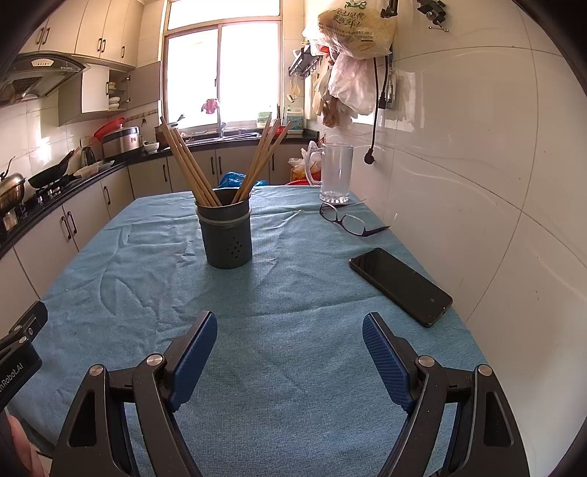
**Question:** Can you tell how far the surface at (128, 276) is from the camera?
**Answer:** About 299 millimeters

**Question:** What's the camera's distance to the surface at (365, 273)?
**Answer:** About 316 millimeters

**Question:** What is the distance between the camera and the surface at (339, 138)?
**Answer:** About 1016 millimeters

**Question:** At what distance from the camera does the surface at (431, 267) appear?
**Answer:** About 481 millimeters

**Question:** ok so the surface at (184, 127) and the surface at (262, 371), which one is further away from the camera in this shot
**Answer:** The surface at (184, 127)

